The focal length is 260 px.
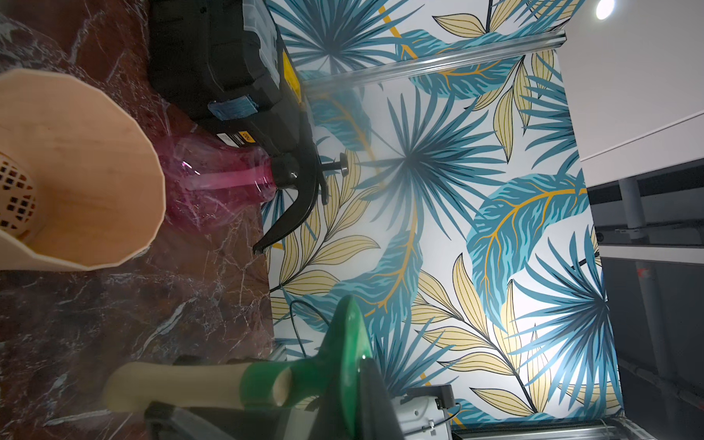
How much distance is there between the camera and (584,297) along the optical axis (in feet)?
2.336

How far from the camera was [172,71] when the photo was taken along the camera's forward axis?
16.32 inches

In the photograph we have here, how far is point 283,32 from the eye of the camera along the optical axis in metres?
0.634

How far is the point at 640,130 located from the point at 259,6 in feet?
7.285

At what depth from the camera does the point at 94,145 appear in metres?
0.255

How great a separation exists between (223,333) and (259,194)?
30.8 cm

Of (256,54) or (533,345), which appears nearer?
(256,54)

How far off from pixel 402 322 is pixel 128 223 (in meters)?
0.691

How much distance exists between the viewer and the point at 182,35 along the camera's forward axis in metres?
0.418

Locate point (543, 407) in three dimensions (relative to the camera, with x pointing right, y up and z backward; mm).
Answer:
(532, -488, -714)

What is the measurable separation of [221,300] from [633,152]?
2.458 meters

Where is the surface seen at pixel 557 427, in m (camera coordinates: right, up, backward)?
(0.557, -0.527, -0.695)

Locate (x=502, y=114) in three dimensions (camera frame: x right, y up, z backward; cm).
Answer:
(44.9, 29.4, -77.4)

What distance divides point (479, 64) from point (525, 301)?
2.199 ft

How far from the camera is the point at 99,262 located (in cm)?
20.8

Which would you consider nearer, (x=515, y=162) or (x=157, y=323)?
(x=157, y=323)

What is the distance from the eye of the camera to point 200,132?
0.536 m

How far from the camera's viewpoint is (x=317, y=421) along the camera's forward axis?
0.065 metres

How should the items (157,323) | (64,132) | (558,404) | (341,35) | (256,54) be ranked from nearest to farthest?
1. (64,132)
2. (157,323)
3. (256,54)
4. (341,35)
5. (558,404)

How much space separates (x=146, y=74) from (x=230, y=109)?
12.7 centimetres

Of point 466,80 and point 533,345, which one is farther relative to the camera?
point 466,80

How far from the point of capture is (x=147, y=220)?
0.838ft

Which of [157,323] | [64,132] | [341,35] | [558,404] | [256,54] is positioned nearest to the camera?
[64,132]
